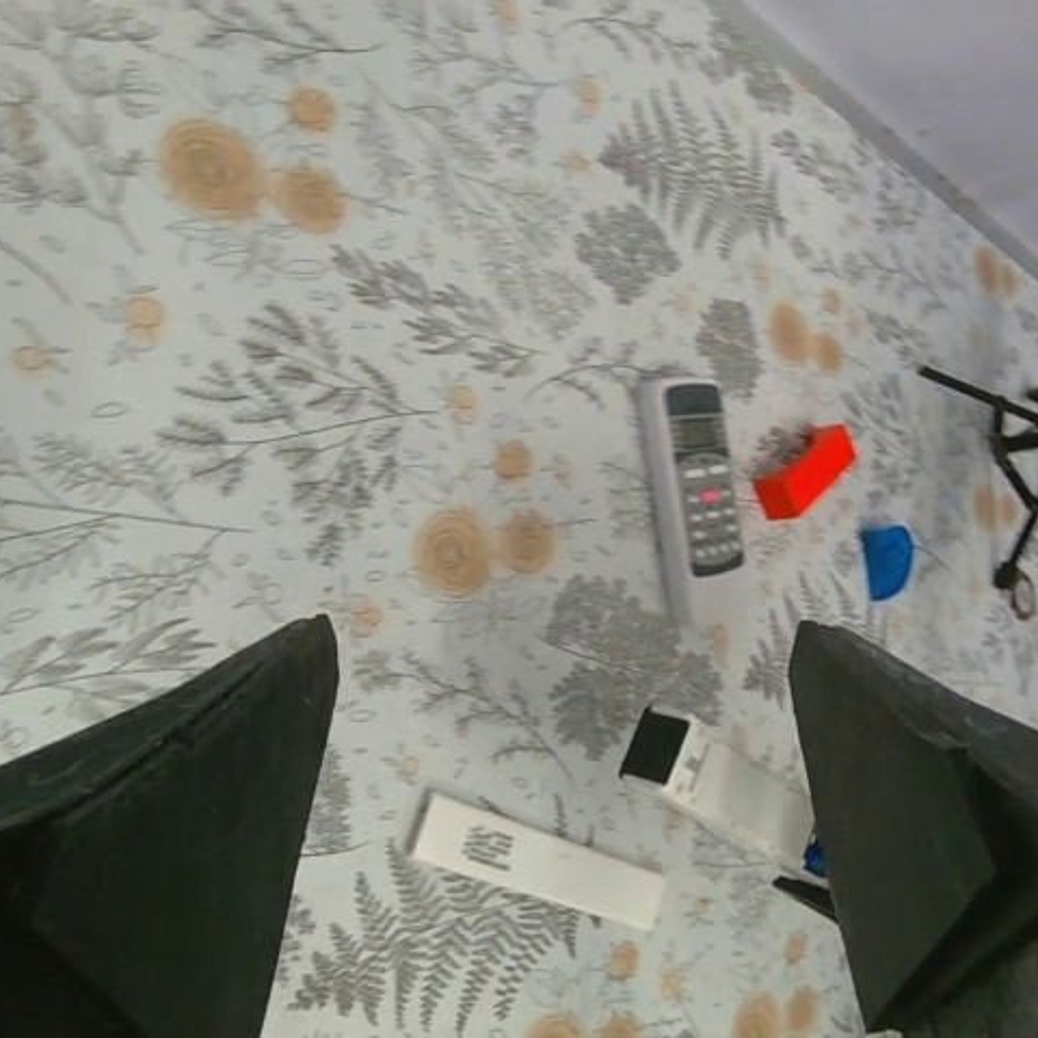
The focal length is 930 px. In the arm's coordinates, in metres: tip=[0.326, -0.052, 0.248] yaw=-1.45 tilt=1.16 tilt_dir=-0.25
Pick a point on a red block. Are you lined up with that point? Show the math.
Red block: pixel (803, 468)
Spot straight below the gripper: (145, 659)
Gap right in the image ≈ 0.349 m
Gap up in the image ≈ 0.115 m
Image right, in the arm's axes = (cos(yaw), sin(yaw)) = (cos(-1.45), sin(-1.45)) = (0.121, -0.993)
Image up, in the arm's axes = (-sin(yaw), cos(yaw)) = (0.993, 0.121)
Move = gap right * image right + gap up * image up = 0.349 * (0.121, -0.993) + 0.115 * (0.993, 0.121) = (0.156, -0.333) m
Goal = tip + move = (0.326, -0.052) + (0.156, -0.333) = (0.482, -0.385) m
Distance to move = sqrt(0.156^2 + (-0.333)^2) = 0.368 m
Lined up (within 0.02 m)? 0.368 >= 0.02, so no
